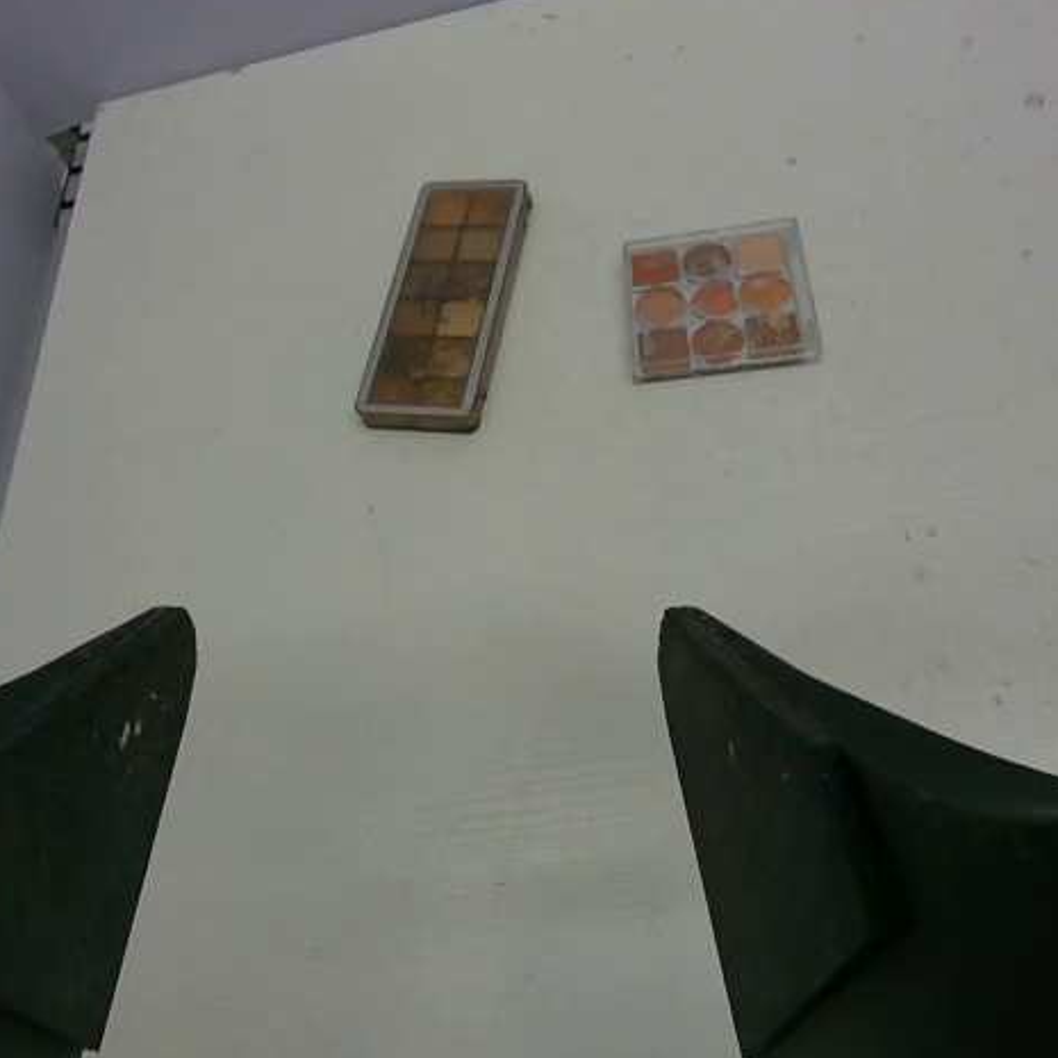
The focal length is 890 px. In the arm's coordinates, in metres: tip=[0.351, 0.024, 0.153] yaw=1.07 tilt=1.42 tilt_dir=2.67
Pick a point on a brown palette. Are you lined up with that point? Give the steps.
Brown palette: pixel (433, 358)
Going straight down, the gripper lands at: (560, 824)
Gap right in the picture ≈ -0.038 m
Gap up in the picture ≈ 0.186 m
Picture right, in the arm's axes = (cos(yaw), sin(yaw)) = (cos(1.07), sin(1.07)) = (0.480, 0.877)
Picture up, in the arm's axes = (-sin(yaw), cos(yaw)) = (-0.877, 0.480)
Move = gap right × picture right + gap up × picture up = -0.038 × (0.480, 0.877) + 0.186 × (-0.877, 0.480) = (-0.181, 0.056) m
New position = tip + move = (0.351, 0.024) + (-0.181, 0.056) = (0.170, 0.080) m
Length of the move = √((-0.181)² + 0.056²) = 0.189 m
Lined up (within 0.02 m)? 0.189 ≥ 0.02, so no
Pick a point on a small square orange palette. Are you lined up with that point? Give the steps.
Small square orange palette: pixel (720, 301)
Going straight down, the gripper lands at: (560, 824)
Gap right in the picture ≈ 0.078 m
Gap up in the picture ≈ 0.193 m
Picture right, in the arm's axes = (cos(yaw), sin(yaw)) = (cos(1.07), sin(1.07)) = (0.480, 0.877)
Picture up, in the arm's axes = (-sin(yaw), cos(yaw)) = (-0.877, 0.480)
Move = gap right × picture right + gap up × picture up = 0.078 × (0.480, 0.877) + 0.193 × (-0.877, 0.480) = (-0.132, 0.161) m
New position = tip + move = (0.351, 0.024) + (-0.132, 0.161) = (0.219, 0.185) m
Length of the move = √((-0.132)² + 0.161²) = 0.208 m
Lined up (within 0.02 m)? 0.208 ≥ 0.02, so no
